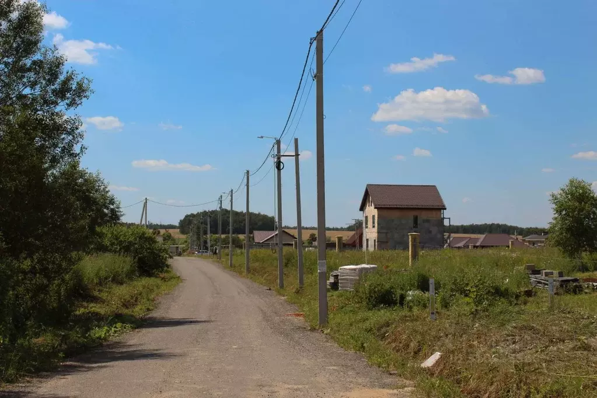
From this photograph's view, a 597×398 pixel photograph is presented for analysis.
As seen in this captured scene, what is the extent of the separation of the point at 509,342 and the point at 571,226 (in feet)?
66.7

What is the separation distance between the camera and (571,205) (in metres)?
27.2

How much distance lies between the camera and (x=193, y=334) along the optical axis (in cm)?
1491

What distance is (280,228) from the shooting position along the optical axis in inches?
1224

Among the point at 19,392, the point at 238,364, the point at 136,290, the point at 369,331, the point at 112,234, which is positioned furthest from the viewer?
the point at 112,234

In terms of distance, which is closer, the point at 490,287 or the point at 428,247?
the point at 490,287

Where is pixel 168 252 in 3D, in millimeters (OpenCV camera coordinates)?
(-10633, 4383, 47531)

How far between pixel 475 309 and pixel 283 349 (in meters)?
4.18

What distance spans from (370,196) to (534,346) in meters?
53.9

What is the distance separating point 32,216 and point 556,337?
1238cm

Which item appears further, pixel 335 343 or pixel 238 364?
pixel 335 343

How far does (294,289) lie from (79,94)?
1494 cm

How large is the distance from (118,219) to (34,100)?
26064mm

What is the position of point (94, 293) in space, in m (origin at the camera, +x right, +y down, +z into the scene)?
(-8.31, 3.87, 23.62)

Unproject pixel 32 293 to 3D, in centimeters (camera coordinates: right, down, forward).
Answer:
(-714, 253, 1555)

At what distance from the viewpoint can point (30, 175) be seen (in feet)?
48.0

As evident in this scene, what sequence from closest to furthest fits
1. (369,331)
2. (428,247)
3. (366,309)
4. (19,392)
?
(19,392), (369,331), (366,309), (428,247)

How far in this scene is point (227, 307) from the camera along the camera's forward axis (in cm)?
2239

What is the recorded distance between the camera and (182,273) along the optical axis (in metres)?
48.6

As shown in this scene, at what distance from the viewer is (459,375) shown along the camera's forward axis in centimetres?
844

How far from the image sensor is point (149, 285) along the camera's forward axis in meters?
32.6

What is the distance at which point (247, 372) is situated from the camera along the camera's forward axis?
9812 mm
